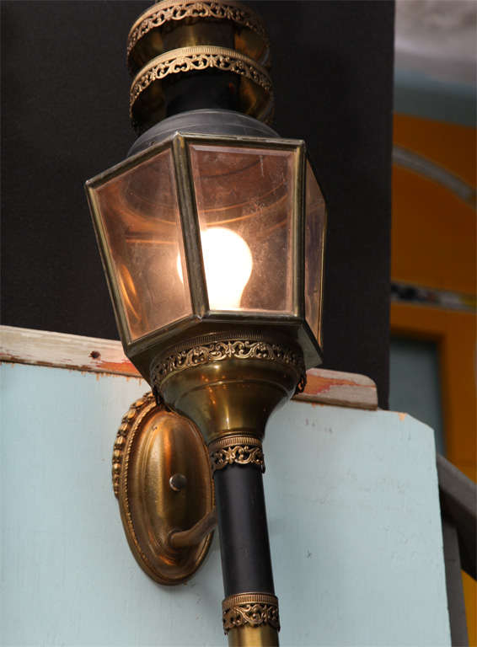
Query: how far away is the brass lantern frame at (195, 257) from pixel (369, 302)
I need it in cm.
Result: 66 centimetres
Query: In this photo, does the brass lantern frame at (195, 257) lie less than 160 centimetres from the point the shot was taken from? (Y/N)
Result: Y
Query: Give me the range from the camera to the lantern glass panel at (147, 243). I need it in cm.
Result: 119 centimetres
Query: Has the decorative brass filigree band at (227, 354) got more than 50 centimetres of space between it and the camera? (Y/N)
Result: Y
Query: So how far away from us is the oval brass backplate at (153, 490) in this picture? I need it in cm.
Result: 134 centimetres
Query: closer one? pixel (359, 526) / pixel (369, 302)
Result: Pixel (359, 526)
